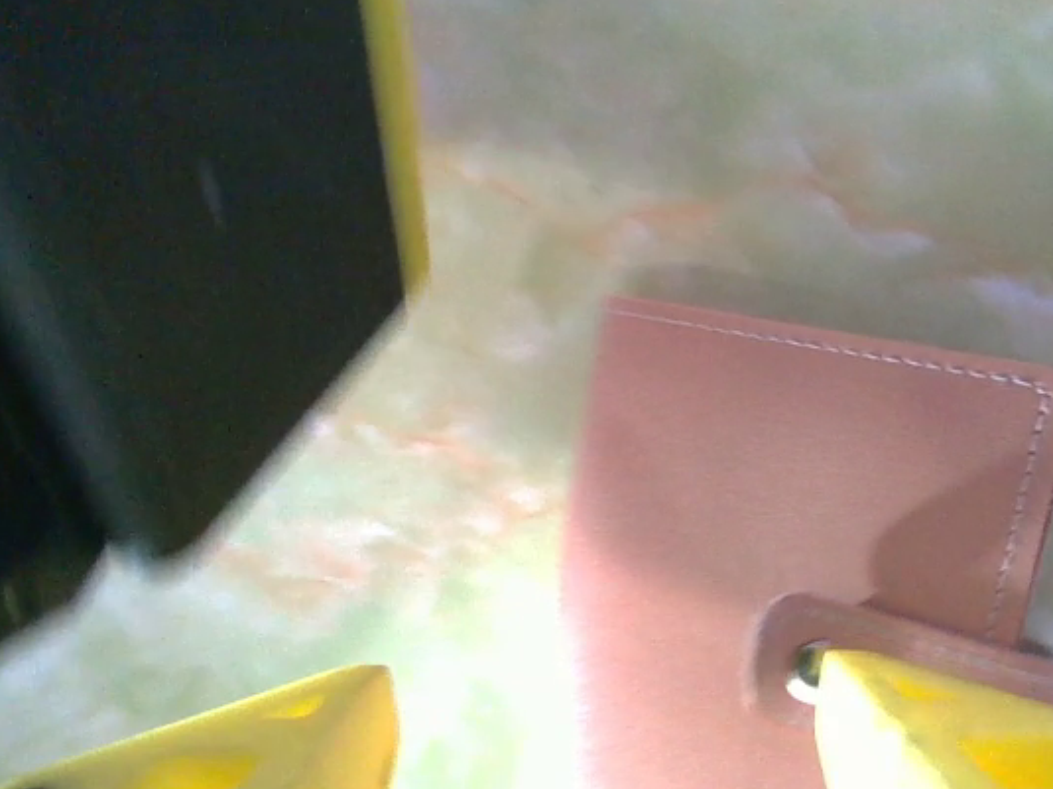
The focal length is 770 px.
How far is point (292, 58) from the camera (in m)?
0.063
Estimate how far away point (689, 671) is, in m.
0.136
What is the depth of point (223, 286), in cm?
6.3
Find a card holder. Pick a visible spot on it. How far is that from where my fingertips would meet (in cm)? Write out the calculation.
Where the fingertips would meet: pixel (606, 694), depth ≈ 9.3 cm
Card holder: pixel (790, 486), depth ≈ 12.7 cm
Ahead = object depth − fingertip depth = 12.7 − 9.3 = 3.4 cm
Right of the fingertips ≈ 3.1 cm
Down from the fingertips ≈ -2.1 cm
Straight-line distance = √(ahead² + right² + down²) = √(3.4² + 3.1² + (-2.1)²) = 5.1 cm
